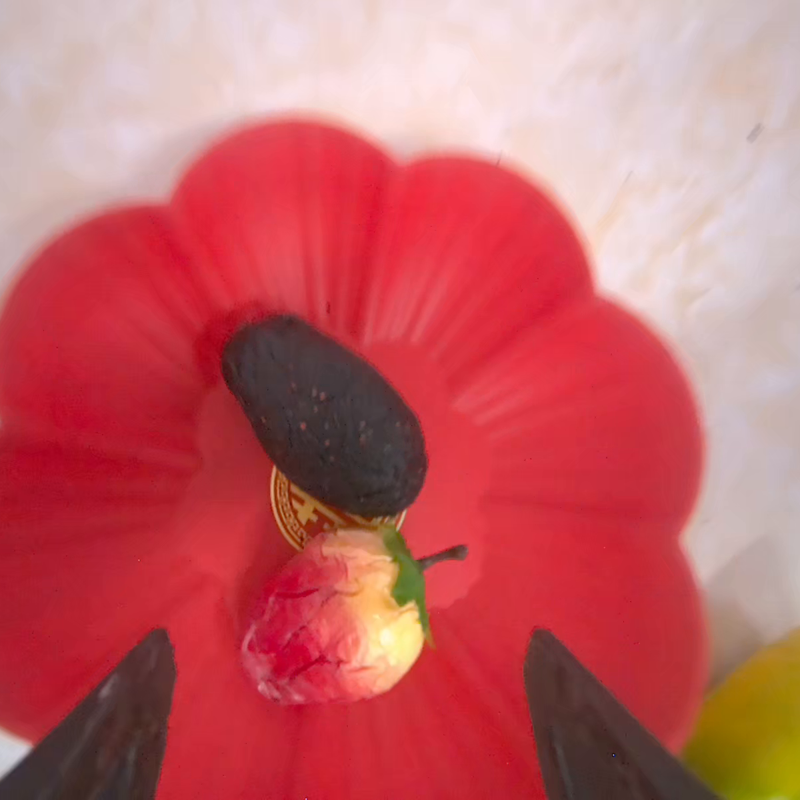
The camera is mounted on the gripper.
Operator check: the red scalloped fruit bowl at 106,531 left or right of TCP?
left

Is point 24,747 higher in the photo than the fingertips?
no

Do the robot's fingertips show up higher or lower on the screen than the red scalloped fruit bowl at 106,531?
lower

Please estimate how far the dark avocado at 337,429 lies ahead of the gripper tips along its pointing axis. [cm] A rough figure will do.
roughly 7 cm

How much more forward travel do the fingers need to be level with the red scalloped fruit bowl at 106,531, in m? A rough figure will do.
roughly 0.07 m

